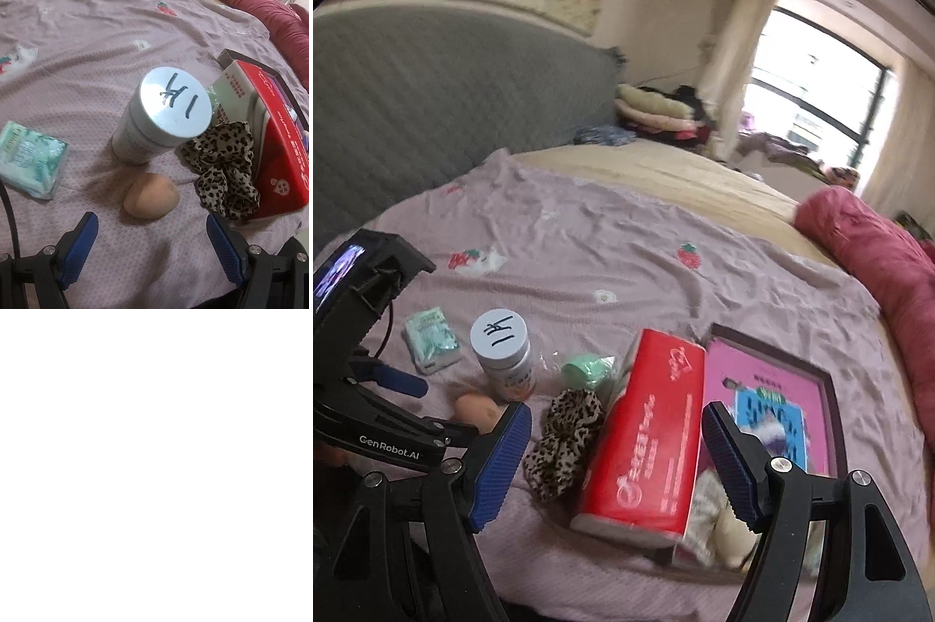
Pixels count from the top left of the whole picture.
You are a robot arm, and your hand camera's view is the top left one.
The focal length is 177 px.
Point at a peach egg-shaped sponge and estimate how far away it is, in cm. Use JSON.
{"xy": [151, 199], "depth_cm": 13.6}
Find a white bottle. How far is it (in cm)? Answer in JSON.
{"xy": [155, 120], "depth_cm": 8.9}
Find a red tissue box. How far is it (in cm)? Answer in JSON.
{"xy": [282, 149], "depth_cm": 13.7}
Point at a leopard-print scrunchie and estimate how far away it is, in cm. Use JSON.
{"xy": [224, 166], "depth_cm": 17.7}
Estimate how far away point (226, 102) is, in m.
0.184
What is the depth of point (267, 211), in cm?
15.7
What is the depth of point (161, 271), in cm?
14.7
